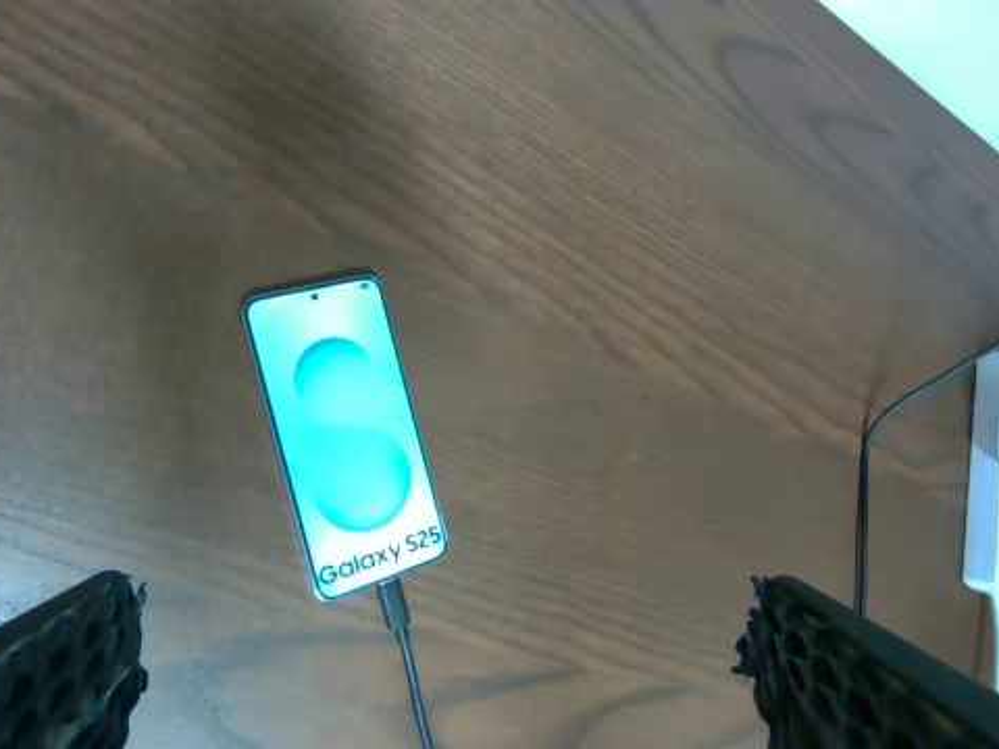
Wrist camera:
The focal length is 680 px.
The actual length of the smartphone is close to 145 millimeters.
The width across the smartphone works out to 67 millimeters.
